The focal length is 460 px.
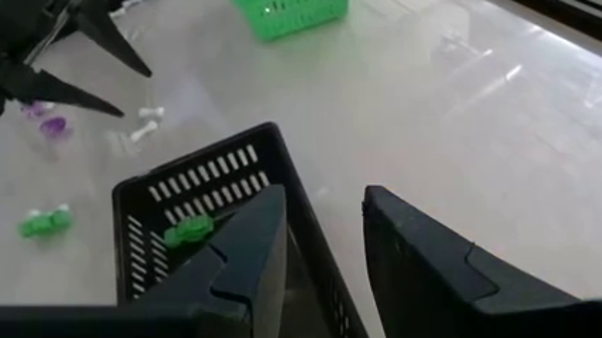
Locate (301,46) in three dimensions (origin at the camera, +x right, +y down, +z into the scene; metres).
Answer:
(0.000, -0.115, 0.425)

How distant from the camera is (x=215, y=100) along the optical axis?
404 millimetres

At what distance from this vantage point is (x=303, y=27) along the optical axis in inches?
17.12

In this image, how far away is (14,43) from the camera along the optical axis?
0.995ft

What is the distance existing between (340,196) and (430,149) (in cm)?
7.1

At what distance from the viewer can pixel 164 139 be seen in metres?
0.387

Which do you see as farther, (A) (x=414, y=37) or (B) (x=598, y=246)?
(A) (x=414, y=37)

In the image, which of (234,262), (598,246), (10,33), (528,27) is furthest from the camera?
(528,27)

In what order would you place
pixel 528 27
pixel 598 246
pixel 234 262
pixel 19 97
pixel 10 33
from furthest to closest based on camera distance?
pixel 528 27 > pixel 19 97 > pixel 10 33 > pixel 598 246 > pixel 234 262

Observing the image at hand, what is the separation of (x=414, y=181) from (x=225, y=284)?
260 mm

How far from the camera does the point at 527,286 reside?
2.59 inches

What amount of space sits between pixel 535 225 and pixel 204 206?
0.677 ft

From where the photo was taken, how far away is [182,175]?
0.298 m

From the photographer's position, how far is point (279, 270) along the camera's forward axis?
8.7 cm

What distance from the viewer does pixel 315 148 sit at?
13.62 inches

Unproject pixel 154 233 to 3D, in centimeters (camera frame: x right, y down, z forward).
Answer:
(-9.6, 4.2, 30.6)

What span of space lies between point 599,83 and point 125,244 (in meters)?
0.333

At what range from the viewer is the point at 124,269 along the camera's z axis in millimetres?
257

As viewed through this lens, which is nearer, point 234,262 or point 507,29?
point 234,262

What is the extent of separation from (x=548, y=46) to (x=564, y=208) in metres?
0.148

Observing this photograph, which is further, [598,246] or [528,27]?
[528,27]

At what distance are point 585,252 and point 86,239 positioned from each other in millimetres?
323

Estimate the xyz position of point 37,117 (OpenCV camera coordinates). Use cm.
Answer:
(-26.2, -5.2, 45.0)
